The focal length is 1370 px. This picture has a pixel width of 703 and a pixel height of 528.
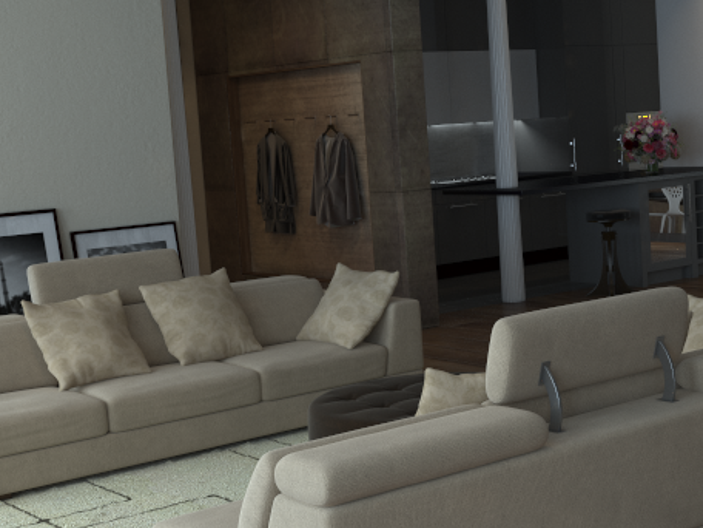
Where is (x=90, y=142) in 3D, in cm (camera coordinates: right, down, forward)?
(-159, -74, 855)

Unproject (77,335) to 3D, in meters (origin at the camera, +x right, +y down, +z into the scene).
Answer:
(-1.29, 0.34, 6.64)

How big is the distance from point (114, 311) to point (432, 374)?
124 inches

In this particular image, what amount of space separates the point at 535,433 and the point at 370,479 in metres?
0.57

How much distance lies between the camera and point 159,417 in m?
6.43

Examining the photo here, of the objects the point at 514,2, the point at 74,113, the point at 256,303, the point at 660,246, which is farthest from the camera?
the point at 514,2

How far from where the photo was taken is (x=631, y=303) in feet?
13.9

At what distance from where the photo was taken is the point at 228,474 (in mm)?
6179

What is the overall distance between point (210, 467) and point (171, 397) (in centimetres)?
38

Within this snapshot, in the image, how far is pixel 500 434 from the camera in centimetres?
372

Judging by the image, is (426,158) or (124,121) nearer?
(124,121)

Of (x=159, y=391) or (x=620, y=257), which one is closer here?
(x=159, y=391)

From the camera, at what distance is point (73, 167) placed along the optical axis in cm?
850

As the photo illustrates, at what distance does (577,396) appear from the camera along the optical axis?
13.9 ft

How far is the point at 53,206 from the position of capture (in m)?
8.44

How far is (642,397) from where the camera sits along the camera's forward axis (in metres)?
4.43

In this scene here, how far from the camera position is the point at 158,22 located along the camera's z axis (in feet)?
28.8

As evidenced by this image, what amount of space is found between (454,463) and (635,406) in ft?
2.98

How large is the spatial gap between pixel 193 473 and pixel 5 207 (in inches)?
107

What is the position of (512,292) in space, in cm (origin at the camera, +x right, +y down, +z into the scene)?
(132, 23, 1112)

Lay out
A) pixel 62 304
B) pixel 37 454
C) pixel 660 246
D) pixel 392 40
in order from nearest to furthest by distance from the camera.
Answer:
pixel 37 454
pixel 62 304
pixel 392 40
pixel 660 246

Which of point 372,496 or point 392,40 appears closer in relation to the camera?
point 372,496

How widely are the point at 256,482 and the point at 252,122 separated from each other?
8.17 m
